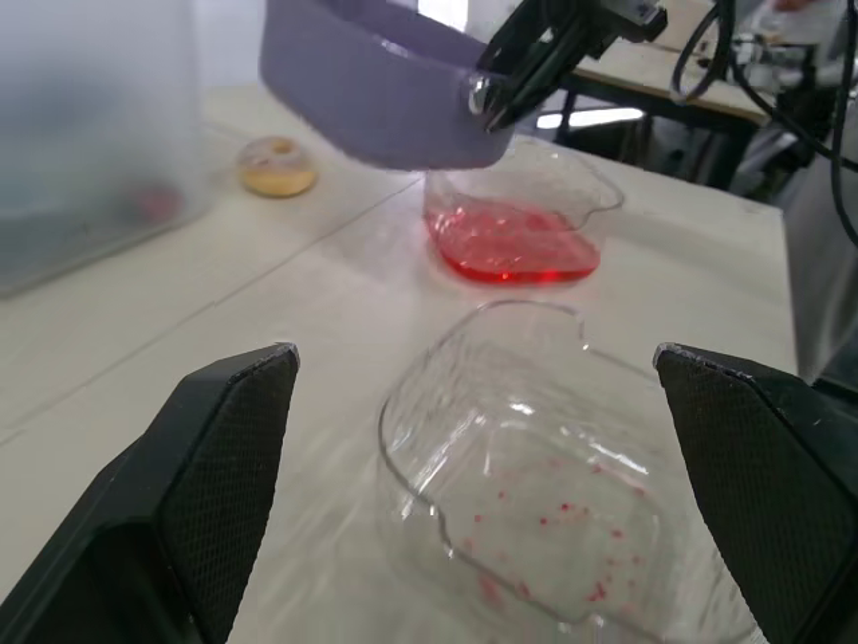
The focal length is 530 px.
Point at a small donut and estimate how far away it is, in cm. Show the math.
Pixel: (275, 168)
Endpoints: (237, 167), (313, 167)
Size in the image = 313 − 237 = 76 px
Real size ≈ 7.1 cm
Distance from the camera = focal length × real size / size in the image = 530 × 7.1 / 76 = 49.5 cm
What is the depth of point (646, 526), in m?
0.26
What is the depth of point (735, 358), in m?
0.08
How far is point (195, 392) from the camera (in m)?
0.07
